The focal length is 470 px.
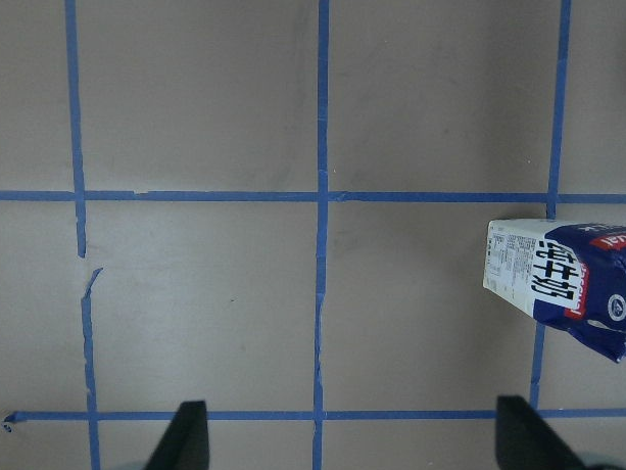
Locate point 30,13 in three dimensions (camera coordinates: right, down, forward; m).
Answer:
(-0.271, -0.212, 0.453)

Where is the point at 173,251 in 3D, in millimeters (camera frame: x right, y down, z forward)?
(-145, 17, 492)

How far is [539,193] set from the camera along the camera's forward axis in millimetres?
492

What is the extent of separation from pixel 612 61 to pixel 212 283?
1.521 ft

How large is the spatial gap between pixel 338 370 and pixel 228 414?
0.131 m

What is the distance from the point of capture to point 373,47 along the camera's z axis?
466mm

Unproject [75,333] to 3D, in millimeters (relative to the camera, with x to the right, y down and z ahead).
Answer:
(-252, 104, 502)

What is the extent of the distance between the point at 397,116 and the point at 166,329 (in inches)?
12.83

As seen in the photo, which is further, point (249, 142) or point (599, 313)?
point (249, 142)

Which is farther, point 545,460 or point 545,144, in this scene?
point 545,144

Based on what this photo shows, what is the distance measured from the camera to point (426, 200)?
1.609ft

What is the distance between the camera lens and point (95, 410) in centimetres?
51.6

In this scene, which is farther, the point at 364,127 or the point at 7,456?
the point at 7,456

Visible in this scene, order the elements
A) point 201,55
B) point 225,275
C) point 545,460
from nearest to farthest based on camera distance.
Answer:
point 545,460 → point 201,55 → point 225,275

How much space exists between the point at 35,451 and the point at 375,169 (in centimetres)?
48.3

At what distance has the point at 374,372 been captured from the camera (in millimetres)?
517

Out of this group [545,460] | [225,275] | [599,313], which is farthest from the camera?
[225,275]

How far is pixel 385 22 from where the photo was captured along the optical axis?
463 mm

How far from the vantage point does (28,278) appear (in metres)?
0.492

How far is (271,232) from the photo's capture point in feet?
1.612

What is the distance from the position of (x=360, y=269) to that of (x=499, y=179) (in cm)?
17.0

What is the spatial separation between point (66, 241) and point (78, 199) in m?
0.045

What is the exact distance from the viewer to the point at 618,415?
531 millimetres
